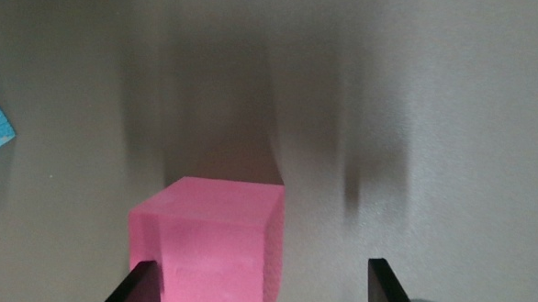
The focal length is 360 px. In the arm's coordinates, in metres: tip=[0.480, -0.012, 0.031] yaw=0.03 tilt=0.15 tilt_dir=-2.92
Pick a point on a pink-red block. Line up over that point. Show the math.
Pink-red block: pixel (213, 258)
Going straight down, the gripper lands at: (264, 264)
Error right in the picture ≈ -0.017 m
Error up in the picture ≈ 0.013 m
Picture right, in the arm's axes = (cos(yaw), sin(yaw)) = (cos(0.03), sin(0.03)) = (1.000, 0.030)
Picture up, in the arm's axes = (-sin(yaw), cos(yaw)) = (-0.030, 1.000)
Move = error right × picture right + error up × picture up = -0.017 × (1.000, 0.030) + 0.013 × (-0.030, 1.000) = (-0.017, 0.012) m
Goal = tip + move = (0.480, -0.012) + (-0.017, 0.012) = (0.463, 0.000) m
Distance to move = √((-0.017)² + 0.012²) = 0.021 m
Lined up already (within 0.02 m)? 0.021 ≥ 0.02, so no
